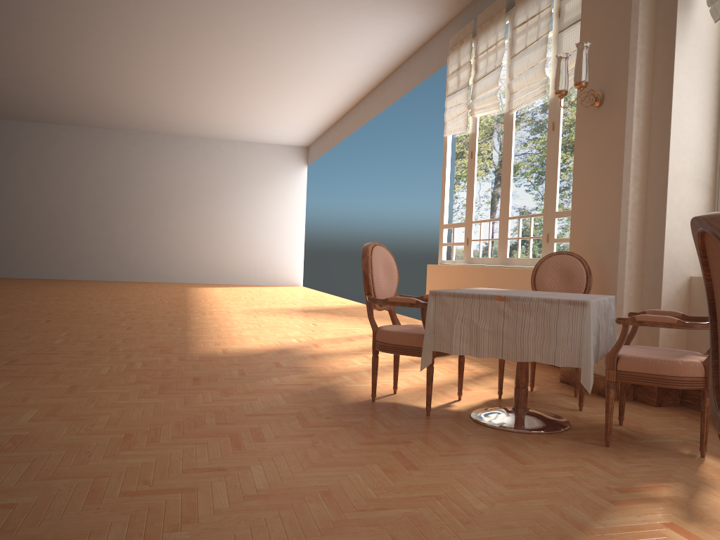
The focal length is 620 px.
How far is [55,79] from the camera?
11.8 m

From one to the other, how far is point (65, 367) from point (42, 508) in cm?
254

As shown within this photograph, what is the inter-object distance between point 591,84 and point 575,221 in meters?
0.93

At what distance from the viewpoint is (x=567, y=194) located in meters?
5.36

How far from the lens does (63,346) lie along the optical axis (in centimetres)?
518

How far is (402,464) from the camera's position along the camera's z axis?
8.24 ft

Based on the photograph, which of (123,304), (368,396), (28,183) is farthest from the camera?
(28,183)

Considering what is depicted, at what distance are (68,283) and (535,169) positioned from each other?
12.1 metres

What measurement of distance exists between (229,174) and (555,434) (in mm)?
15385

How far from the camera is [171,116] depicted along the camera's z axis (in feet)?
47.8

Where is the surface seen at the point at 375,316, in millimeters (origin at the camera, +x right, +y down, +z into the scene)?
(232, 574, 9143)

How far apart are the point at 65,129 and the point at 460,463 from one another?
1645 centimetres

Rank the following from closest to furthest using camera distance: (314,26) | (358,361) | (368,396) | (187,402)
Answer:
(187,402) < (368,396) < (358,361) < (314,26)

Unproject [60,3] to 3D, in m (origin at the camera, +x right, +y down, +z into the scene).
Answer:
(-3.91, -3.57, 8.14)

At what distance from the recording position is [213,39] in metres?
9.26

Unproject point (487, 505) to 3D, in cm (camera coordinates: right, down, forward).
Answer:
(43, 77, 212)

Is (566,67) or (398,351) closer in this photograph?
(398,351)

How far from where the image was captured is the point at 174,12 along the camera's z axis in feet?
27.1

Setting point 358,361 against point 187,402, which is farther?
point 358,361

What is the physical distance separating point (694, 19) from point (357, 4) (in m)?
4.88

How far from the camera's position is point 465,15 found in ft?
25.3

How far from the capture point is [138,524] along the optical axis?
6.09 feet

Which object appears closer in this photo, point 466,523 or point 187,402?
point 466,523
